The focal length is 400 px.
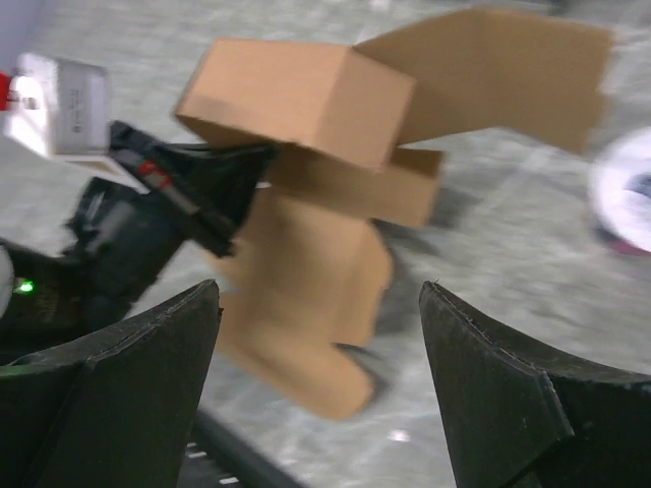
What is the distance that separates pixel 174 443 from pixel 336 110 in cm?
16.5

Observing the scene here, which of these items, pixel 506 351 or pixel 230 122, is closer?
pixel 506 351

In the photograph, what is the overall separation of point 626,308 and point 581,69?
6.73 inches

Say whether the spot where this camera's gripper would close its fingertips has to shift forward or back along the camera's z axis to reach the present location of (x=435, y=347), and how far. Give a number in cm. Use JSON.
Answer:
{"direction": "back", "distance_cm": 2.2}

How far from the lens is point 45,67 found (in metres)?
0.175

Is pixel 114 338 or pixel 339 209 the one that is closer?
pixel 114 338

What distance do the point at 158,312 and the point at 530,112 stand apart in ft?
0.694

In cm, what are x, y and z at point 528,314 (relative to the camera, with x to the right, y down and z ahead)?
(14.0, 5.2, 28.5)

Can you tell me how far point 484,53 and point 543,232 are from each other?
15.2 centimetres

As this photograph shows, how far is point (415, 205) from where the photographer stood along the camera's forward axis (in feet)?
0.918

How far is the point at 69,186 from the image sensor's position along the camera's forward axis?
489 millimetres

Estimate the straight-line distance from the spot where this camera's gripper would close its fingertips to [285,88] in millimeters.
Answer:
127

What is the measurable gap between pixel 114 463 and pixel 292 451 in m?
0.276

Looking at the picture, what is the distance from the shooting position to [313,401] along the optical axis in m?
0.323

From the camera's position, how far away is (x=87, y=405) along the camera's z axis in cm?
7.1

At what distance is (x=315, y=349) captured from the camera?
33.0 centimetres

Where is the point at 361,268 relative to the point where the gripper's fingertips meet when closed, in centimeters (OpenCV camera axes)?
(2.8, 0.3, 16.1)

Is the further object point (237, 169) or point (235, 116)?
point (237, 169)

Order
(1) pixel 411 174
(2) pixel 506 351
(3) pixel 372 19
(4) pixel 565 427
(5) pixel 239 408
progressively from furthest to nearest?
(3) pixel 372 19, (5) pixel 239 408, (1) pixel 411 174, (2) pixel 506 351, (4) pixel 565 427

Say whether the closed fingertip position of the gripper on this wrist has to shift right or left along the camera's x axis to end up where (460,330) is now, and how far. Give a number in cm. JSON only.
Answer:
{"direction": "right", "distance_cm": 3.8}

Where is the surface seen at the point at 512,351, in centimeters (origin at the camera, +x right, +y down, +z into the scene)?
(3.7, 2.3, 8.2)

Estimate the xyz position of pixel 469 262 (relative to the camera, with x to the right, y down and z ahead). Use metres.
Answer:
(0.105, 0.016, 0.306)

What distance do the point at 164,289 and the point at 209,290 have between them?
0.300 meters

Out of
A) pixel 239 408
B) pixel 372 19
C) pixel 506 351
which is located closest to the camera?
pixel 506 351

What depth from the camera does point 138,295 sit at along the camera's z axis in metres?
0.256

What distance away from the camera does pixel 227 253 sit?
0.927 feet

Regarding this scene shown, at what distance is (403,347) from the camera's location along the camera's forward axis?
311mm
